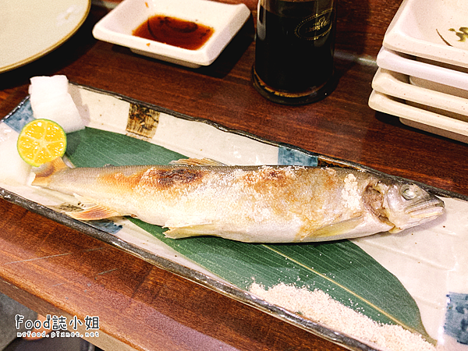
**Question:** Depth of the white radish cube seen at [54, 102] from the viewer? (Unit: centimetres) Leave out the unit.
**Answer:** 28

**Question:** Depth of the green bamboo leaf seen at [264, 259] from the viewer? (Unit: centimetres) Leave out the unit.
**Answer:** 23

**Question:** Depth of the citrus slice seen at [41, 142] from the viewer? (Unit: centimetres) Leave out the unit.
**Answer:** 27

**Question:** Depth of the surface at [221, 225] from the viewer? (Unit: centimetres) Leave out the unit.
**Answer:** 23

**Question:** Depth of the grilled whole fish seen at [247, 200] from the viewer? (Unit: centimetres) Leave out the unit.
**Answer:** 23

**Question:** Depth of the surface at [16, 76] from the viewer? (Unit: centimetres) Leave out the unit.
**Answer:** 33

